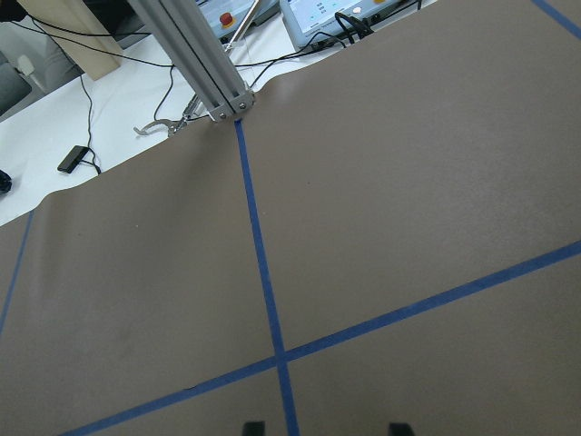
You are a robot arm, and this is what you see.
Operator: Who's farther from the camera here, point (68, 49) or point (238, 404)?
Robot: point (68, 49)
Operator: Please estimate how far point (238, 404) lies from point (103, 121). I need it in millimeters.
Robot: 857
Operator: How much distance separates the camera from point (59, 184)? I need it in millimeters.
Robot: 937
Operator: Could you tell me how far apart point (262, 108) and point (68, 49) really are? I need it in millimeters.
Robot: 785
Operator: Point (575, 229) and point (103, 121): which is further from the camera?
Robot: point (103, 121)
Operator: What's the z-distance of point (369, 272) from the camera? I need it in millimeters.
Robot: 393
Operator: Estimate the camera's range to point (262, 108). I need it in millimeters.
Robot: 599
